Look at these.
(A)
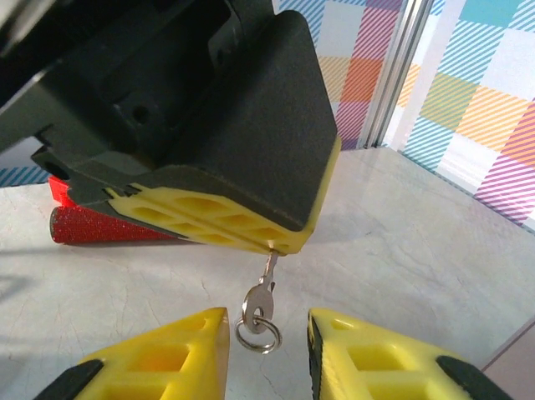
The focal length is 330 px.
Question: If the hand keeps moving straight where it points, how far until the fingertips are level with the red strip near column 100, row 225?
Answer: 8.9 in

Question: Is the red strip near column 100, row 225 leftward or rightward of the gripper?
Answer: left

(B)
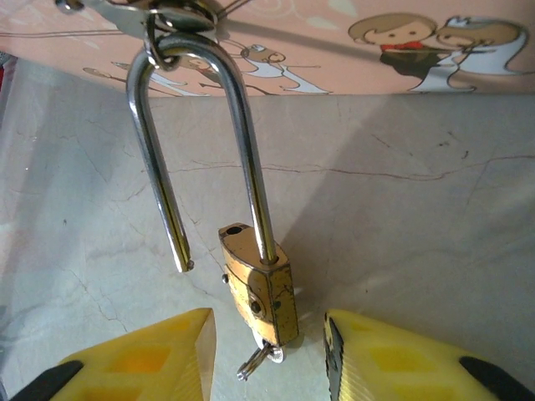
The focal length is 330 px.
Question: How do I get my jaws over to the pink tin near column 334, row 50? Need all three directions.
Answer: right 0.5 in, up 2.8 in and forward 0.4 in

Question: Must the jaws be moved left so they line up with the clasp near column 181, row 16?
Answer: yes

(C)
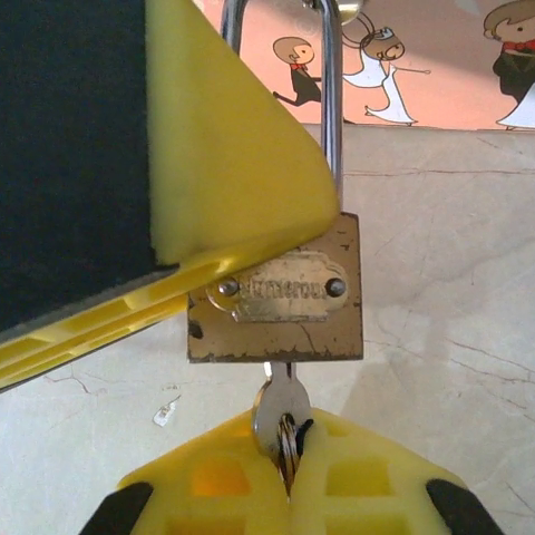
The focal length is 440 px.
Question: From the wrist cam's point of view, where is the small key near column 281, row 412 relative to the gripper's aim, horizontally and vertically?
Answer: left 0.1 in and up 0.6 in

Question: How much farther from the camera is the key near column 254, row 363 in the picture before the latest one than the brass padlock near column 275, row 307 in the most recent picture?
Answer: 1.5 in

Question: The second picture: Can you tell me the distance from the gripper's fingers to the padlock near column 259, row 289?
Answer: 0.4 in

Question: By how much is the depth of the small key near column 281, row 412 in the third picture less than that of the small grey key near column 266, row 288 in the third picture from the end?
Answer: 0.8 in

